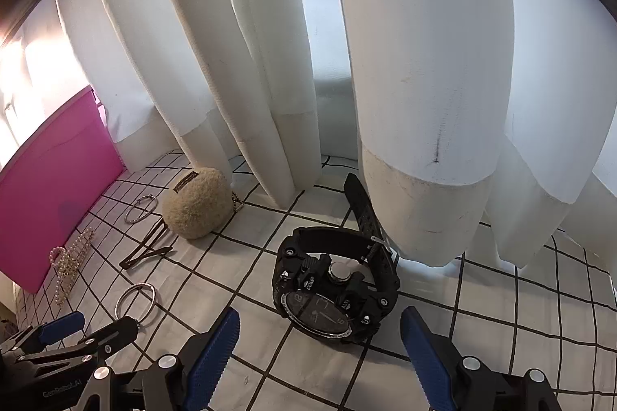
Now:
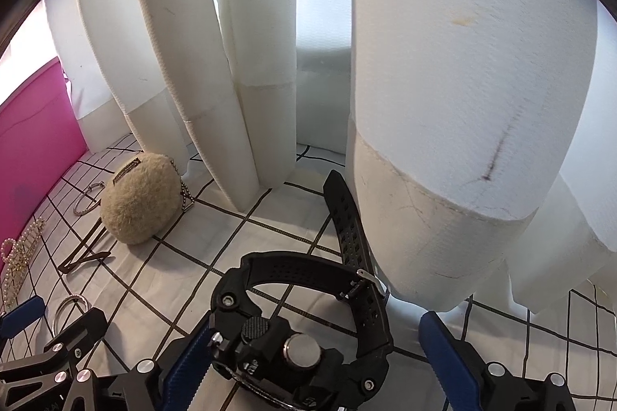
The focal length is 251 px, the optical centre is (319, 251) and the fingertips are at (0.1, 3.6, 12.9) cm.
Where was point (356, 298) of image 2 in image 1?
[373, 259]
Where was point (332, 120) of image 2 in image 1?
[346, 136]
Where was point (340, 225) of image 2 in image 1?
[358, 212]
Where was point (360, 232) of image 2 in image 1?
[372, 213]
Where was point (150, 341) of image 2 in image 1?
[215, 307]
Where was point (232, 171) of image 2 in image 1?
[275, 179]
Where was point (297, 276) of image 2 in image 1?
[330, 246]
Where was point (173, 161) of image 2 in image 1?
[222, 173]
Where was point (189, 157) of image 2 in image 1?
[231, 170]
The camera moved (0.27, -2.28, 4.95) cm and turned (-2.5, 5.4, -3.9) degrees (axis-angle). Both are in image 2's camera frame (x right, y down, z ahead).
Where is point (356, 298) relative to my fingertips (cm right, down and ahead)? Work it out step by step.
In image 1: (373, 259)
Lens distortion: small
Corrected for the turn = (373, 259) rotated by (2.5, -5.4, 3.9) degrees = (348, 251)
Disparity in y = 251 - 298 = -47 px
Pixels from centre = 251 - 251 = 0 px
Depth = (focal length · move down - pixels from centre · move ahead) / disparity = (251 · (-2.28) - 0 · 4.95) / (-47) = (-572.28 - 0) / (-47) = -572.28 / (-47) = 12.2 cm
Right of the camera = (x - centre x) · depth / focal length = (356 - 319) · 12.2 / 251 = 1.8 cm
Down from the camera = (y - centre y) · depth / focal length = (298 - 251) · 12.2 / 251 = 2.3 cm
Offset = (right, down, depth) - fingertips = (1.8, 2.3, 12.2) - (0.1, 3.6, 12.9) = (1.7, -1.3, -0.7) cm
Between the fingers? maybe
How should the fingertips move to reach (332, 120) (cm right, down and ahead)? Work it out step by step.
In image 1: (346, 136)
Lens distortion: too large to triangulate
Depth by eye ≈ 16.9 cm
Right of the camera ≈ 1.0 cm
Down from the camera ≈ -9.7 cm
Offset = (right, down, depth) - fingertips = (1.0, -9.7, 16.9) - (0.1, 3.6, 12.9) = (0.9, -13.3, 4.0) cm
Between the fingers? no
